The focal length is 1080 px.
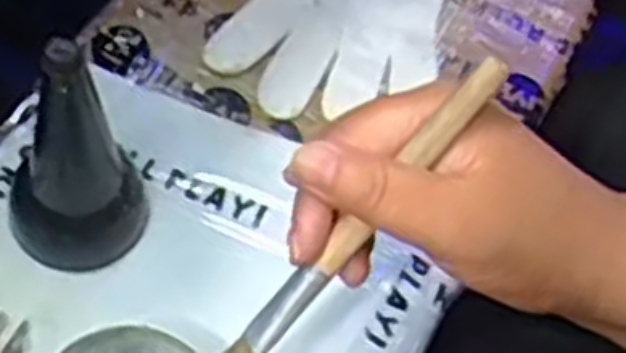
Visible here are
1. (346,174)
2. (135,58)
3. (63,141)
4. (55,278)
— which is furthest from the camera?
(135,58)

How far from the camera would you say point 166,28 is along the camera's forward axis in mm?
631

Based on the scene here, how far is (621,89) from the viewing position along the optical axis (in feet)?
3.15

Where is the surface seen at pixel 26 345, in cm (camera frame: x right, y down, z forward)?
(-13.8, 8.2, 51.9)

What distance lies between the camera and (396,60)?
2.101 ft

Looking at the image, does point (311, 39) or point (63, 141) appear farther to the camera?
point (311, 39)

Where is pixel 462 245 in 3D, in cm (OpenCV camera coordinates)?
(4.8, 2.2, 35.5)

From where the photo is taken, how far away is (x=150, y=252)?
556mm

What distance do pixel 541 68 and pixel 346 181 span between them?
0.34m

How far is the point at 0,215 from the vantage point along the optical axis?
55.0 cm

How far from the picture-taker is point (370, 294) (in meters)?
0.56

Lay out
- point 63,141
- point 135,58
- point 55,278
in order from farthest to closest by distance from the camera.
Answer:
point 135,58 > point 55,278 > point 63,141

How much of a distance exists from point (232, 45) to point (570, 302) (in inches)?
12.26

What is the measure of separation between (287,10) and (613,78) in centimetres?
41.0

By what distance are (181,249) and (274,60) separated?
0.442 ft

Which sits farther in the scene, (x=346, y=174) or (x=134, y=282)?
(x=134, y=282)

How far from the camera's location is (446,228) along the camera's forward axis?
353mm

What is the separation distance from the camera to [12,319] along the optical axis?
0.53 meters

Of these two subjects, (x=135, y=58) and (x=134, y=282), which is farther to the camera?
(x=135, y=58)

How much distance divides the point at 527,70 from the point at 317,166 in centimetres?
33.6

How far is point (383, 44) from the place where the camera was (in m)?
0.65

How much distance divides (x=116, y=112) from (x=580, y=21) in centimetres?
30.2

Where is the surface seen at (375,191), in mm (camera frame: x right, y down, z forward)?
(20, 5, 351)
